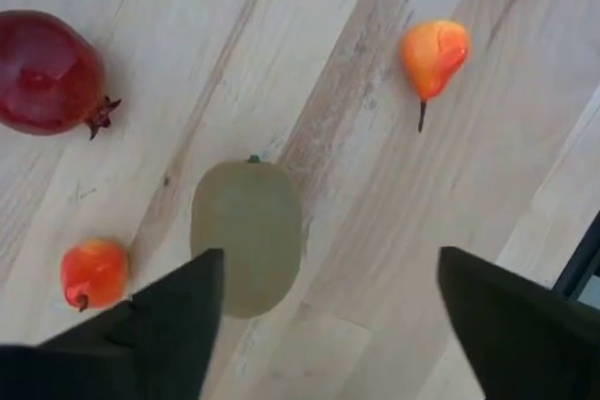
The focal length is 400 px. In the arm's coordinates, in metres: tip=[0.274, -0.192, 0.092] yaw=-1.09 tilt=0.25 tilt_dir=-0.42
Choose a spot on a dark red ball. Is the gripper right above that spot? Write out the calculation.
Dark red ball: pixel (32, 71)
Going straight down, the gripper lands at: (289, 210)
Error right in the picture ≈ -0.092 m
Error up in the picture ≈ 0.055 m
Picture right, in the arm's axes = (cos(yaw), sin(yaw)) = (cos(-1.09), sin(-1.09)) = (0.462, -0.887)
Picture up, in the arm's axes = (-sin(yaw), cos(yaw)) = (0.887, 0.462)
Move = error right * picture right + error up * picture up = -0.092 * (0.462, -0.887) + 0.055 * (0.887, 0.462) = (0.006, 0.107) m
New position = tip + move = (0.274, -0.192) + (0.006, 0.107) = (0.280, -0.085) m
Distance to move = sqrt(0.006^2 + 0.107^2) = 0.107 m
Lined up (within 0.02 m)? 0.107 >= 0.02, so no
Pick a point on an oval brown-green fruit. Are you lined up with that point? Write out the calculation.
Oval brown-green fruit: pixel (244, 233)
Going straight down, the gripper lands at: (289, 210)
Error right in the picture ≈ -0.019 m
Error up in the picture ≈ -0.007 m
Picture right, in the arm's axes = (cos(yaw), sin(yaw)) = (cos(-1.09), sin(-1.09)) = (0.462, -0.887)
Picture up, in the arm's axes = (-sin(yaw), cos(yaw)) = (0.887, 0.462)
Move = error right * picture right + error up * picture up = -0.019 * (0.462, -0.887) + (-0.007) * (0.887, 0.462) = (-0.015, 0.014) m
New position = tip + move = (0.274, -0.192) + (-0.015, 0.014) = (0.259, -0.178) m
Distance to move = sqrt((-0.015)^2 + 0.014^2) = 0.021 m
Lined up (within 0.02 m)? 0.021 >= 0.02, so no
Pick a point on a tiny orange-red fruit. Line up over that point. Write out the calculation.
Tiny orange-red fruit: pixel (93, 273)
Going straight down, the gripper lands at: (289, 210)
Error right in the picture ≈ -0.085 m
Error up in the picture ≈ -0.029 m
Picture right, in the arm's axes = (cos(yaw), sin(yaw)) = (cos(-1.09), sin(-1.09)) = (0.462, -0.887)
Picture up, in the arm's axes = (-sin(yaw), cos(yaw)) = (0.887, 0.462)
Move = error right * picture right + error up * picture up = -0.085 * (0.462, -0.887) + (-0.029) * (0.887, 0.462) = (-0.065, 0.062) m
New position = tip + move = (0.274, -0.192) + (-0.065, 0.062) = (0.209, -0.130) m
Distance to move = sqrt((-0.065)^2 + 0.062^2) = 0.090 m
Lined up before the move (within 0.02 m)? 0.090 >= 0.02, so no
